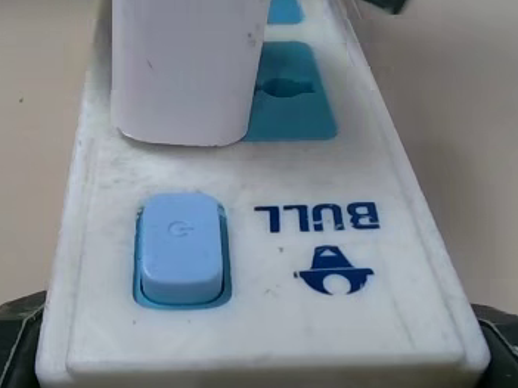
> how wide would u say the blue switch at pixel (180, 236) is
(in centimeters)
1.1 cm
